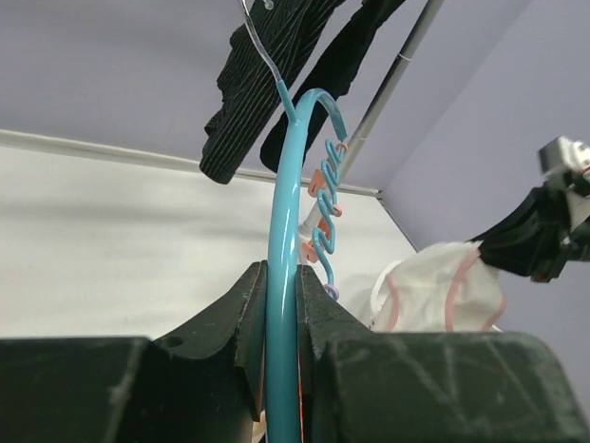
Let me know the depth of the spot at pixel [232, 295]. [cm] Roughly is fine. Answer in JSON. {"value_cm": 11}
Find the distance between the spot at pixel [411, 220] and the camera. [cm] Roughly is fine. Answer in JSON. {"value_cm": 106}
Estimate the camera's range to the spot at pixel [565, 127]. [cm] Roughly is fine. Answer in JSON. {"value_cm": 77}
